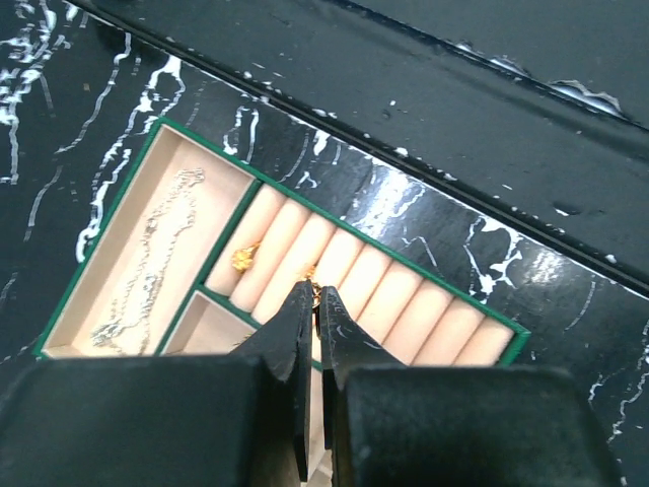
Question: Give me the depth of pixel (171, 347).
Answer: ~0.213 meters

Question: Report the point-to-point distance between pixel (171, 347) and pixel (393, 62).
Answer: ~0.194 meters

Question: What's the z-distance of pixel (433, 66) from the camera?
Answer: ~0.205 meters

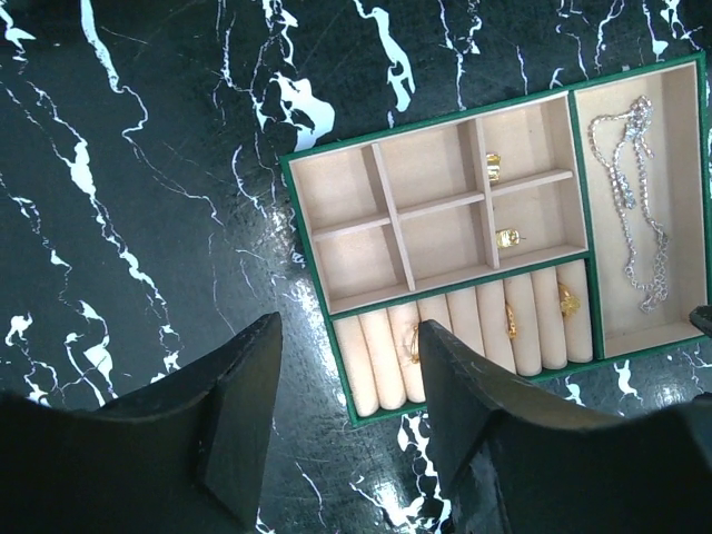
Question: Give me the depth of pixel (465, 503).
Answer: ~0.087 meters

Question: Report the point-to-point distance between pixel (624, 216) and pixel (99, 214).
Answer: ~0.296 meters

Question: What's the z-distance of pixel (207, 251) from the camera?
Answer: ~0.245 meters

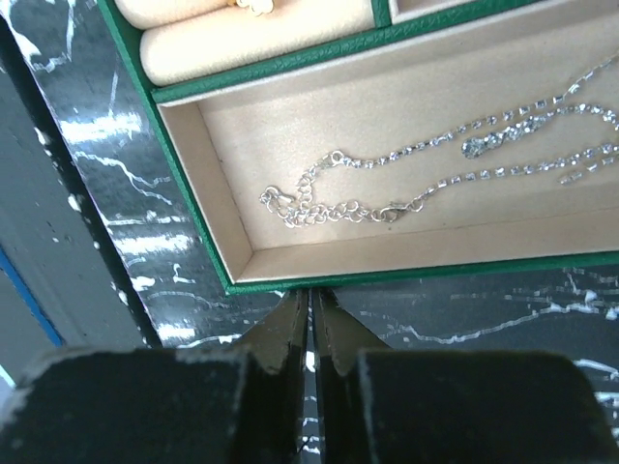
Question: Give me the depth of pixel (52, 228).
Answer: ~0.169 meters

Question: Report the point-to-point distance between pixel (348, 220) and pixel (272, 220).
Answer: ~0.028 meters

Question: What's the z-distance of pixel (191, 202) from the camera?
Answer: ~0.119 meters

